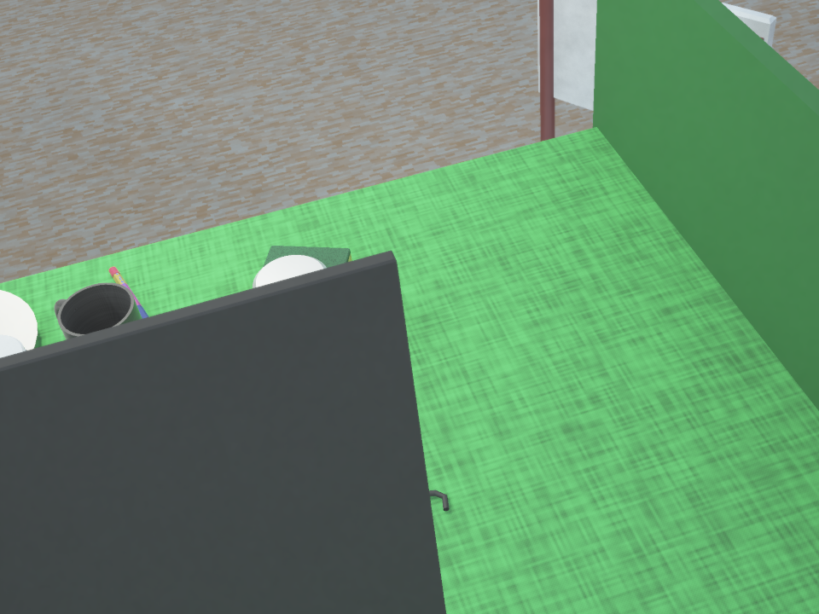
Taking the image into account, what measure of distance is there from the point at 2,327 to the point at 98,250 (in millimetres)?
1599

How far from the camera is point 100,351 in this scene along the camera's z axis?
43.4cm

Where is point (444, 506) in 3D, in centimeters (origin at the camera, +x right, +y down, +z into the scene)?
(3.1, 17.5, 91.1)

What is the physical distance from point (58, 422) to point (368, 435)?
5.93 inches

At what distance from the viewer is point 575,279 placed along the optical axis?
1.106 meters

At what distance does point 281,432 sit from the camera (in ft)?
1.646

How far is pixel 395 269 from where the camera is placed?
45.3 centimetres

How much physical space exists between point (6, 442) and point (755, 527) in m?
0.640

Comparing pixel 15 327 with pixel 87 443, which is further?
pixel 15 327

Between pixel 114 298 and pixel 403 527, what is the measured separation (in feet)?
1.814

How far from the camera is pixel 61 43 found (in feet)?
11.383

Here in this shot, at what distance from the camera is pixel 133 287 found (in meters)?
1.164

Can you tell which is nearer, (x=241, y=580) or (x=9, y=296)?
(x=241, y=580)

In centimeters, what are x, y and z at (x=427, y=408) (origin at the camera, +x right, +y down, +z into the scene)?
(1.8, 9.8, 99.8)

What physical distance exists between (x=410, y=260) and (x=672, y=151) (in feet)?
1.001

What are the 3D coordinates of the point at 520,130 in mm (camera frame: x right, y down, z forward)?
(309, -491, 2873)

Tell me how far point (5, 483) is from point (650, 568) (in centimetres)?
55.9

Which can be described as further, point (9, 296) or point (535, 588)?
point (9, 296)

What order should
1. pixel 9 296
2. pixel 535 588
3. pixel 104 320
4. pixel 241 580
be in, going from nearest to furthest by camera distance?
pixel 241 580 → pixel 535 588 → pixel 104 320 → pixel 9 296

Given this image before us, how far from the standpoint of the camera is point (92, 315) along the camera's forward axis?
1045 millimetres

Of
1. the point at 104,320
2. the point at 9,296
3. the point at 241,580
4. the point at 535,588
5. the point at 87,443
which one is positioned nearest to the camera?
the point at 87,443

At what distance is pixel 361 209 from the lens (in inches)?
48.22

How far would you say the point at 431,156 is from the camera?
282.6 cm
